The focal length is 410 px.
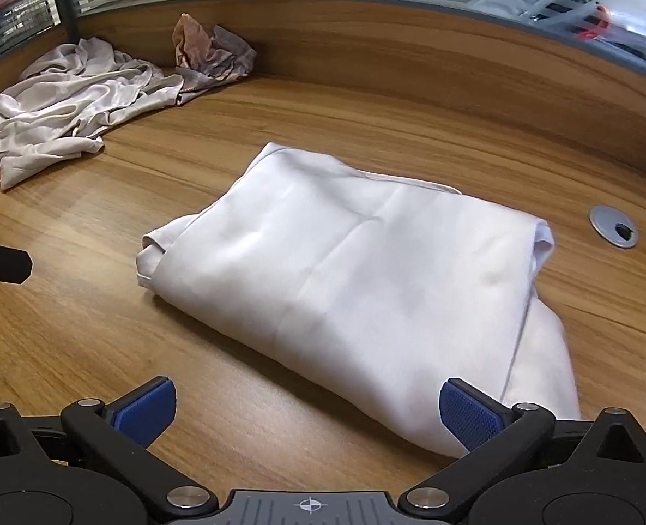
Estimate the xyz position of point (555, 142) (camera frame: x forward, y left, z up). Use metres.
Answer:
(0.447, -0.298, 0.156)

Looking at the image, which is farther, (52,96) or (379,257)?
(52,96)

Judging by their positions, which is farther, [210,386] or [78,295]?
[78,295]

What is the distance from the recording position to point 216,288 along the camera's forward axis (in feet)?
0.848

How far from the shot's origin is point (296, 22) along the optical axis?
517mm

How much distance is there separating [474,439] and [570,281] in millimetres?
263

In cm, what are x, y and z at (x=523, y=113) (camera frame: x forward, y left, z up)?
(45.9, -25.9, 19.4)

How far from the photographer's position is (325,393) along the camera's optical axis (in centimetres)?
24.9

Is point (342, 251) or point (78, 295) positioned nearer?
point (342, 251)

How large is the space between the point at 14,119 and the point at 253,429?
2.120ft

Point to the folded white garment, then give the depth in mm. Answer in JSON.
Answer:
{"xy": [369, 283], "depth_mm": 246}

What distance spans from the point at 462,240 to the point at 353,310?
3.79 inches

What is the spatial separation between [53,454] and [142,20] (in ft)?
2.591

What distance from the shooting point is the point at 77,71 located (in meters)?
0.639

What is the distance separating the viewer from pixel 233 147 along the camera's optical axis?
45.1 cm

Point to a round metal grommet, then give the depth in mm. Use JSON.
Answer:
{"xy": [614, 227], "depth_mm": 339}

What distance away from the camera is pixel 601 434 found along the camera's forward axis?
0.219 ft

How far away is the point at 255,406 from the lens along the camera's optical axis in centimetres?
24.5

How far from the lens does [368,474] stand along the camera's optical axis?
213 millimetres
